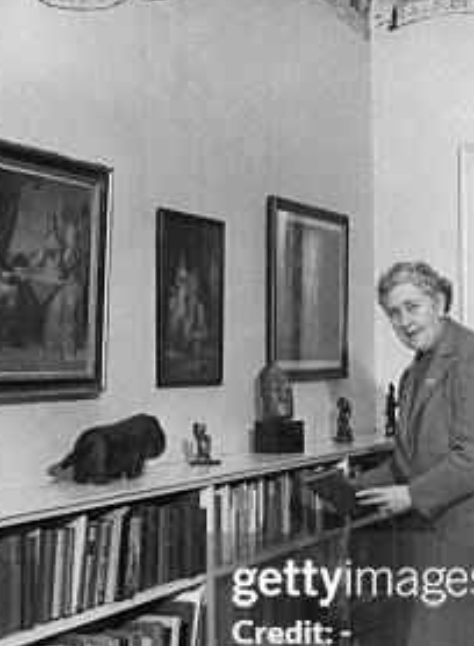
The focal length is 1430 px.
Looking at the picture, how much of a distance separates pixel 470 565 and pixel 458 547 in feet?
0.24

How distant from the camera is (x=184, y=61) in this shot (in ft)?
17.0

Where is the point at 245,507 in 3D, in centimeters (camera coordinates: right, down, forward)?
(3, 62, 476)

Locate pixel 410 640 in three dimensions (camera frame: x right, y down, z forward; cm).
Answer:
(62, 113, 506)

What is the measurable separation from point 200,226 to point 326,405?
154 cm

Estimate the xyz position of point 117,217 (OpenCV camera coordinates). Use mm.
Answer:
(-389, -344, 4685)

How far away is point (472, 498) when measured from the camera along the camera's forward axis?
16.0 feet

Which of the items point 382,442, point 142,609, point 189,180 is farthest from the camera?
point 382,442

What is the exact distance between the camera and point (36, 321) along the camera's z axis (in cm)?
419

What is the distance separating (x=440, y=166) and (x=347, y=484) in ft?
8.36

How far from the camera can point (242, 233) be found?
562 cm

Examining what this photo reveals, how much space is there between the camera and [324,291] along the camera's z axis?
21.0ft

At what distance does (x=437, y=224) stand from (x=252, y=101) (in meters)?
1.61

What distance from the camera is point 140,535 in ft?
13.4

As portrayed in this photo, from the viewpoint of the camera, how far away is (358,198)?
688 centimetres

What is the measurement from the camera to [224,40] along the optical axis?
5.50 metres

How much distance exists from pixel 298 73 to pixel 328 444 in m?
1.60

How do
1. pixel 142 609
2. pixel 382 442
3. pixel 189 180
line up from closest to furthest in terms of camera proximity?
pixel 142 609 → pixel 189 180 → pixel 382 442

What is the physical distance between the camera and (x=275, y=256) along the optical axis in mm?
5852

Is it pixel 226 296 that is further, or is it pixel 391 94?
pixel 391 94

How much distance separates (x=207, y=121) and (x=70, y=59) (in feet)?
3.20

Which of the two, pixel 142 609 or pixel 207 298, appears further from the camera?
pixel 207 298

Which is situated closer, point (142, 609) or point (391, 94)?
point (142, 609)
